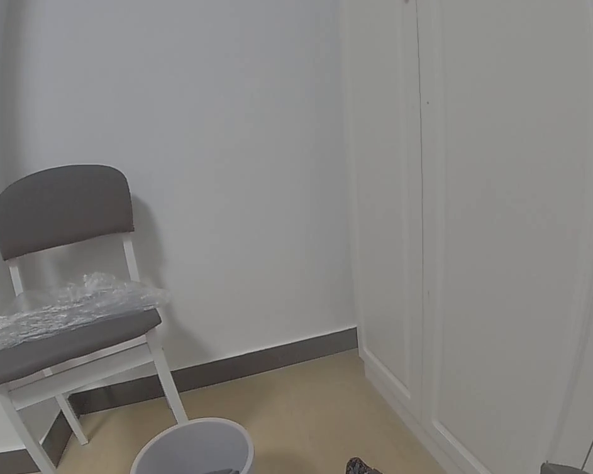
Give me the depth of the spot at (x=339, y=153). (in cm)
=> 115 centimetres
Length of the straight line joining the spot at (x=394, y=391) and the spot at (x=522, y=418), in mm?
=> 467 millimetres
